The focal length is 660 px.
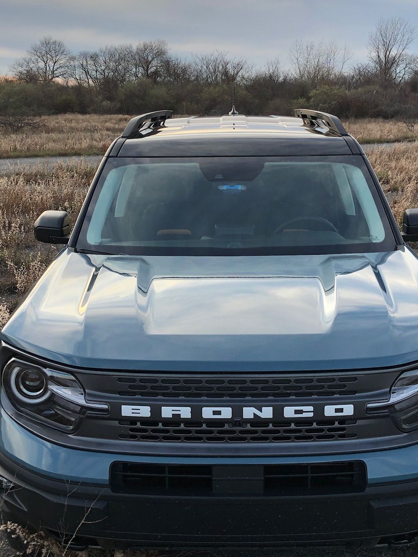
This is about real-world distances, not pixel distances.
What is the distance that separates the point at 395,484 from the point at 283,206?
1838 mm

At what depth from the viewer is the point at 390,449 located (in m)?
2.15

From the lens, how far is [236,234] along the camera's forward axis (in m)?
3.43

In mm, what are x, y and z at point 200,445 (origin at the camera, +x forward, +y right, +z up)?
(2142, -27, -533)

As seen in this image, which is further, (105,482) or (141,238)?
(141,238)

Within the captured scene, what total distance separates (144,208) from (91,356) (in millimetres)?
1536

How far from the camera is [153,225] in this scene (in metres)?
3.51

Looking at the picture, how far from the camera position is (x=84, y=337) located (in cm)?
234

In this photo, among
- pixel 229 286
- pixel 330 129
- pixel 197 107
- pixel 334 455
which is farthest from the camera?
pixel 197 107

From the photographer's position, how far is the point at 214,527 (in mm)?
2117

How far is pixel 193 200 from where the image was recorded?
11.9ft

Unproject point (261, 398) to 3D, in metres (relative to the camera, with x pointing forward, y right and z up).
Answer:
(2.15, 0.17, -0.39)

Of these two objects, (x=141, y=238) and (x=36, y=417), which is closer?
(x=36, y=417)

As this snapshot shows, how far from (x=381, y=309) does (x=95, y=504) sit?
1221 millimetres

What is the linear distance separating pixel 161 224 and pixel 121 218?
0.24 m

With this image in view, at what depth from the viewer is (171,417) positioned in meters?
2.15

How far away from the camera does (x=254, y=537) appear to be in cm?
213

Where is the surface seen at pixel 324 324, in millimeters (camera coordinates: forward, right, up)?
(2333, 410, -163)

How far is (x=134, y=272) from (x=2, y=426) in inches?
34.4

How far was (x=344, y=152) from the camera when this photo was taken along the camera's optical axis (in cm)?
378

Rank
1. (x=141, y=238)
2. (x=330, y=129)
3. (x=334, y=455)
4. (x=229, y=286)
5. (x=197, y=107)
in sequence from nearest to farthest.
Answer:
(x=334, y=455) < (x=229, y=286) < (x=141, y=238) < (x=330, y=129) < (x=197, y=107)

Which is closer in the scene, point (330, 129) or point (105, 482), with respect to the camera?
point (105, 482)

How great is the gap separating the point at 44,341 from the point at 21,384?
17 cm
